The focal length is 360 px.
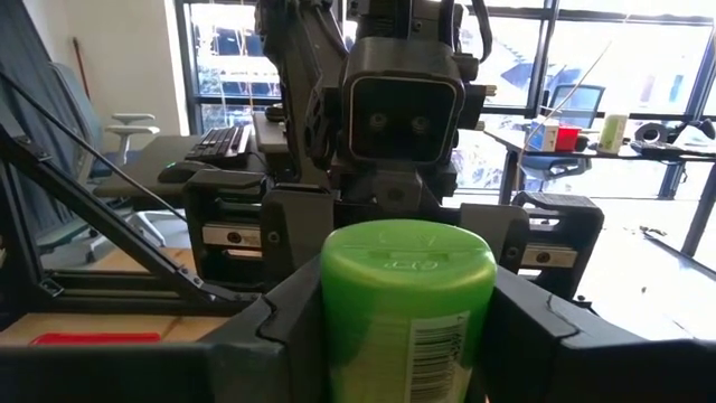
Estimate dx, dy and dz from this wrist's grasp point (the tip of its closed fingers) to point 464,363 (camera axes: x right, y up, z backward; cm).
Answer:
(1.1, -1.7, 3.0)

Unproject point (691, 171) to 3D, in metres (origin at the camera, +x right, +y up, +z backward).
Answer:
(2.948, 0.260, -3.231)

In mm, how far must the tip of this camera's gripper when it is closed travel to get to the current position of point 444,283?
41

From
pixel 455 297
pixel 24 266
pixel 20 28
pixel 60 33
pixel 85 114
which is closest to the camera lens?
pixel 455 297

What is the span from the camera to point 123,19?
277.5cm

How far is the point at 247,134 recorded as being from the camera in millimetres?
1122

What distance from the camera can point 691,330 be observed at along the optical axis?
1.83 m

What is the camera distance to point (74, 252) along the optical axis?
2188 millimetres

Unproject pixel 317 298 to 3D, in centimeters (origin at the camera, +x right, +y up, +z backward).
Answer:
(-1.0, -2.1, -7.8)

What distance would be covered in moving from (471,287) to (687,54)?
4.44m

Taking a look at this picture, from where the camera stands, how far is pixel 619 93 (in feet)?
10.69

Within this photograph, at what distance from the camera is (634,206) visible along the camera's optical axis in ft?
10.94

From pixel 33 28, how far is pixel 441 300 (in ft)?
10.69

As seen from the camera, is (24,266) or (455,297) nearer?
(455,297)

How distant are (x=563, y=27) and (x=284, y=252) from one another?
3.79 m

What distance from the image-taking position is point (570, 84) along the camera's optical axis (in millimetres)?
3148

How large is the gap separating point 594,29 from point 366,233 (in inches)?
155.60

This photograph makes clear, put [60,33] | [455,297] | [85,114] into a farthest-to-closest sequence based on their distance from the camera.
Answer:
[60,33] > [85,114] > [455,297]

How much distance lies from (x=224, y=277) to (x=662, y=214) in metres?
4.12

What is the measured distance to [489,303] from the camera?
0.08 m

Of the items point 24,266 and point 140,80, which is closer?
point 24,266

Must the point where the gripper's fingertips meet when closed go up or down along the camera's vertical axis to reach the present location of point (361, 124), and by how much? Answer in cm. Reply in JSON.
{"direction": "up", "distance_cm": 5.2}

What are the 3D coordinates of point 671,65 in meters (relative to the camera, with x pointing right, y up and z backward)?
(2.759, 1.218, -3.224)

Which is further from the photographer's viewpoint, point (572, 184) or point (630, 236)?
point (572, 184)

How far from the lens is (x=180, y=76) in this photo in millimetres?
3020

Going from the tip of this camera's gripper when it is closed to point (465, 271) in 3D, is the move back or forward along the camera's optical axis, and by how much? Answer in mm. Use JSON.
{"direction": "back", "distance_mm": 37}

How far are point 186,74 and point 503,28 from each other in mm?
2783
